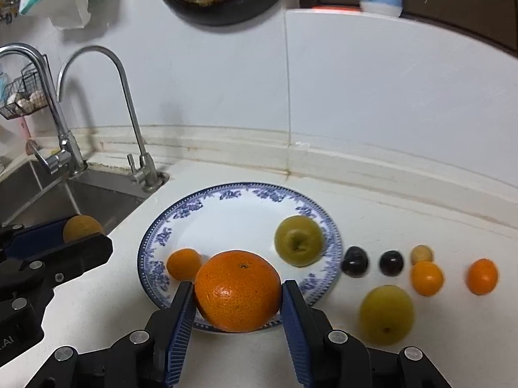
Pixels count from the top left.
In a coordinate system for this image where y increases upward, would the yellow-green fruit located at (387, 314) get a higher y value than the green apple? no
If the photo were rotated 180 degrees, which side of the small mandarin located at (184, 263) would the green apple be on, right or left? left
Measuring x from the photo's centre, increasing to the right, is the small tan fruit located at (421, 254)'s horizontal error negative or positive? positive
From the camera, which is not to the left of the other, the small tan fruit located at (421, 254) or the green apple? the small tan fruit
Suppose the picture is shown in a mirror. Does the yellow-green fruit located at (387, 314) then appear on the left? yes
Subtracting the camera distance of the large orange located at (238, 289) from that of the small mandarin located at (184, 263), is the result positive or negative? positive
